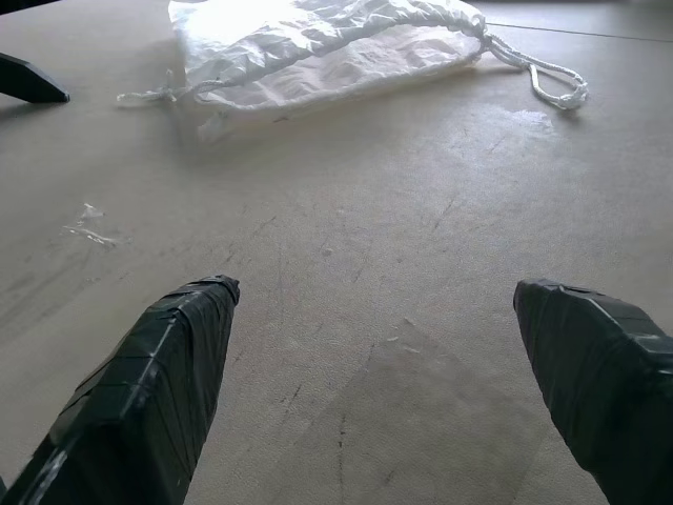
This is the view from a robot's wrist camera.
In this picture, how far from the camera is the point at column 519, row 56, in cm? It's about 26.1cm away.
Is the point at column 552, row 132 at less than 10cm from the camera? no
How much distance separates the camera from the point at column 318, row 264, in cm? Somewhere near 16.3cm.
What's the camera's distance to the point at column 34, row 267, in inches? Around 7.1in.
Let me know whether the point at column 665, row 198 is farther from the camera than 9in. no
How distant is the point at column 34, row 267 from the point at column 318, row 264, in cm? Approximately 12.7cm.
